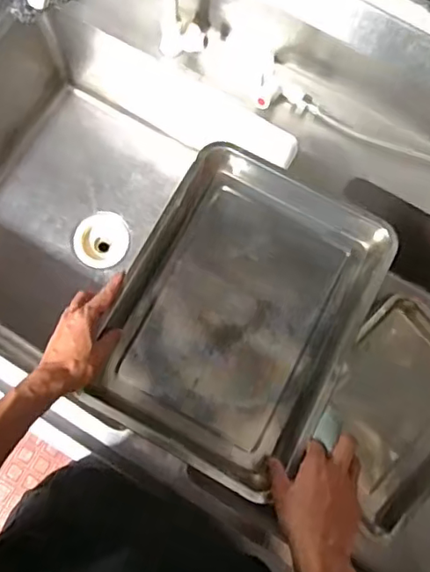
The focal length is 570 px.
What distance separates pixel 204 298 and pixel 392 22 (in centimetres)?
43.7

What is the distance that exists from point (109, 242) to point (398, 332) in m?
0.588

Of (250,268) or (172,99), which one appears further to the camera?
(172,99)

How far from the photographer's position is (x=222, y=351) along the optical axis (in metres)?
0.759

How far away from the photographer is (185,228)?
0.791 metres

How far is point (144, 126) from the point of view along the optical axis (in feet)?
3.876

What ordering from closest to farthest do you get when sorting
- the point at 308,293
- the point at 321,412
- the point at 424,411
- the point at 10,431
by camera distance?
the point at 10,431 → the point at 321,412 → the point at 308,293 → the point at 424,411

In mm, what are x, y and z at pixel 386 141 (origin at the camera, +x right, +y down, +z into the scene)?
(263, -222, 876)

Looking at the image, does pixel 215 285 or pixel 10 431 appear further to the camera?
pixel 215 285

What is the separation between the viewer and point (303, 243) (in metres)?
0.796

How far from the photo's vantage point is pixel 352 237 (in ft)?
2.542

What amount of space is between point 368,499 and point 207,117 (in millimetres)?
783

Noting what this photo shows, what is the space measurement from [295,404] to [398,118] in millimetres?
447

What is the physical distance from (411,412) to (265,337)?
1.539ft

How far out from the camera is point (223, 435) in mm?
746

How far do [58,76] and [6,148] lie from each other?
0.588 ft

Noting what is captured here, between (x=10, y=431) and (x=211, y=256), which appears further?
(x=211, y=256)

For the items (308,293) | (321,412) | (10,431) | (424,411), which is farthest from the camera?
(424,411)

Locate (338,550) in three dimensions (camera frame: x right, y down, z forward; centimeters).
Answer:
(11.9, 25.6, 58.9)

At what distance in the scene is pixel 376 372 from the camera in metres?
1.090

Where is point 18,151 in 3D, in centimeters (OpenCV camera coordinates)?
(-39.4, -26.9, 110.4)

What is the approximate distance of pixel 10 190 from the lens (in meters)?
1.091

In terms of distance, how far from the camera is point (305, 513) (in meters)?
0.618
